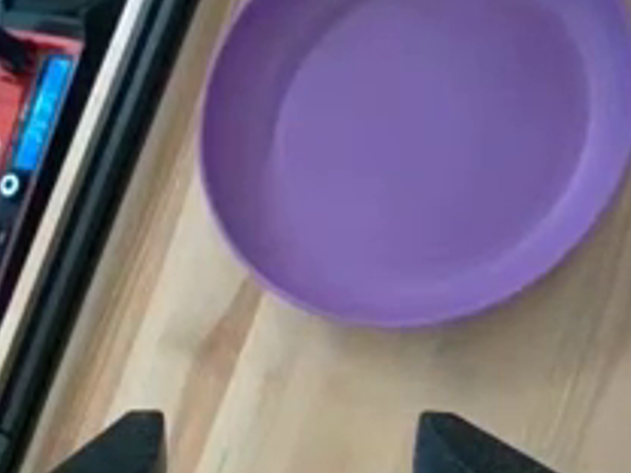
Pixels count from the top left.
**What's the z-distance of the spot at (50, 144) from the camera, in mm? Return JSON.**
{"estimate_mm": 1098}

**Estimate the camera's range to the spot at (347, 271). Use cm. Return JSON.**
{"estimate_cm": 44.8}

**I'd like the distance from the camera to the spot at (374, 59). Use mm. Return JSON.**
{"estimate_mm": 473}

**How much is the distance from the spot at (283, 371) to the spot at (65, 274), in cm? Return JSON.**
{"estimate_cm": 12.7}

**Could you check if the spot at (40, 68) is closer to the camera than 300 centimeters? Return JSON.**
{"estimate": true}

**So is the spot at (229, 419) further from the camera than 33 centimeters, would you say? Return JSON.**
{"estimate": true}

